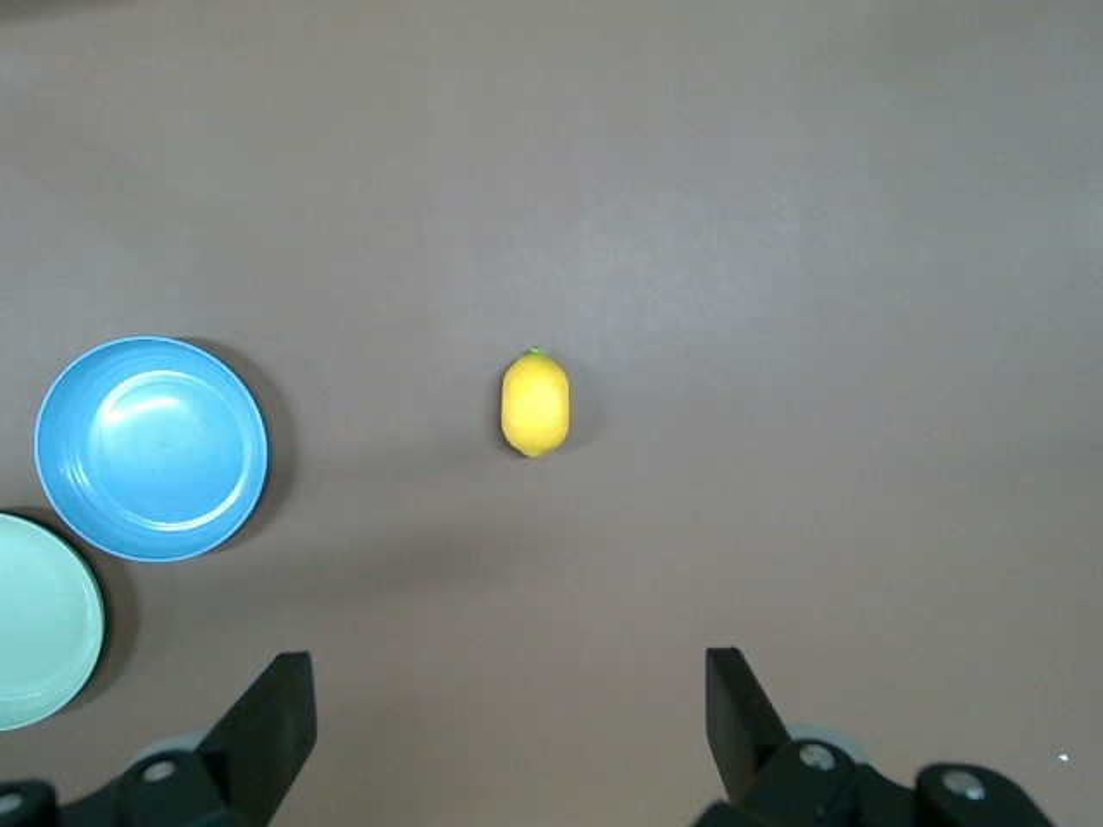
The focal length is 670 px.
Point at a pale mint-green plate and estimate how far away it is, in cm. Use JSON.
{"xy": [35, 621], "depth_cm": 59.8}
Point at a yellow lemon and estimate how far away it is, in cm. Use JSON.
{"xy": [536, 405], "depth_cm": 55.1}
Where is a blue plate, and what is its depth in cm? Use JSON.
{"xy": [152, 447], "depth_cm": 59.1}
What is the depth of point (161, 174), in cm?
57.8
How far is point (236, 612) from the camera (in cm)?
61.4
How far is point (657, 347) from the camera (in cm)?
60.4
